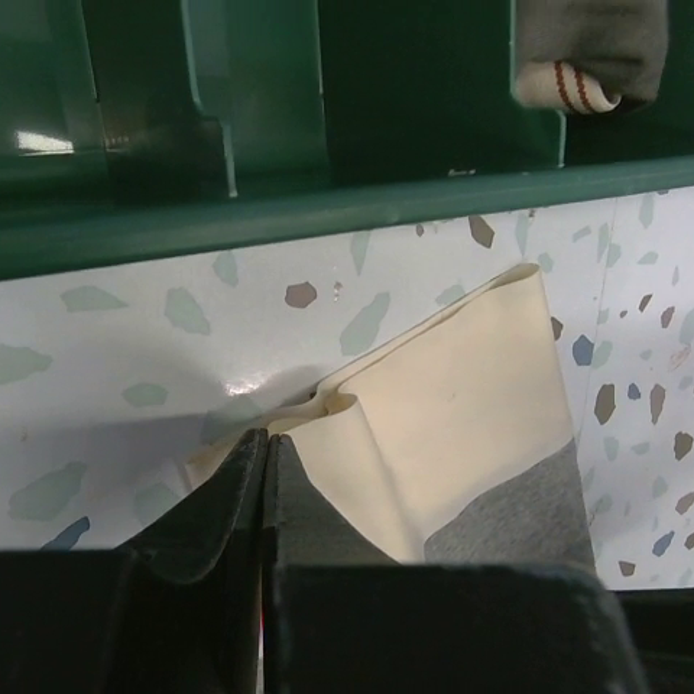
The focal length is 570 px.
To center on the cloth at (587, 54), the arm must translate right.
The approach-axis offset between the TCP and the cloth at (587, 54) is 3.8 centimeters.
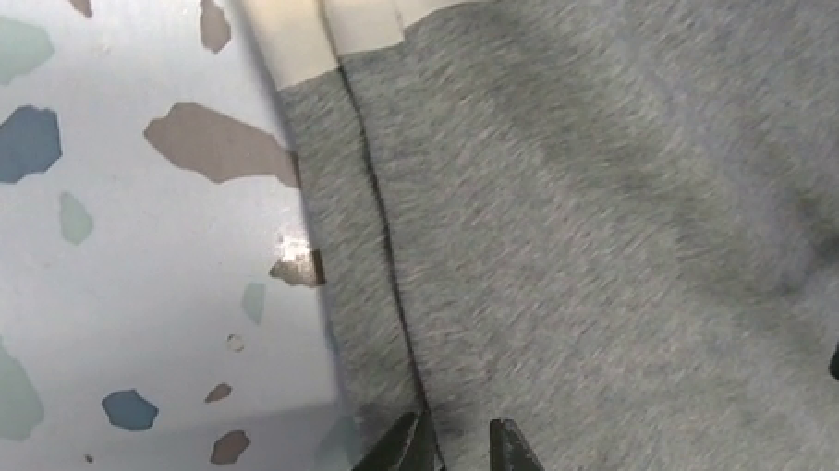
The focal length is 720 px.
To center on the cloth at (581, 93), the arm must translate right.
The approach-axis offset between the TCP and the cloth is 5.0 centimeters.
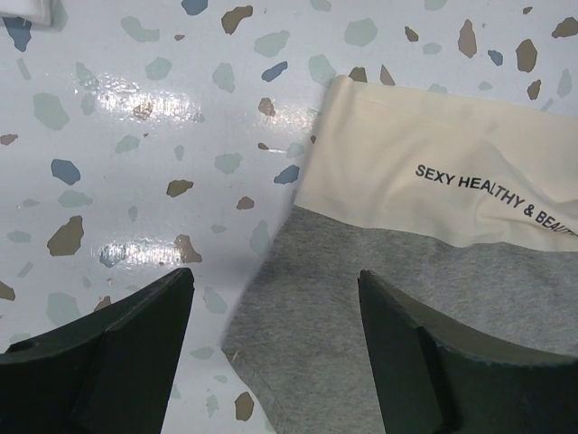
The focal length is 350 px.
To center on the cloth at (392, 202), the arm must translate right.
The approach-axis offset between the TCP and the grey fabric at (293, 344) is 0.9 centimeters.
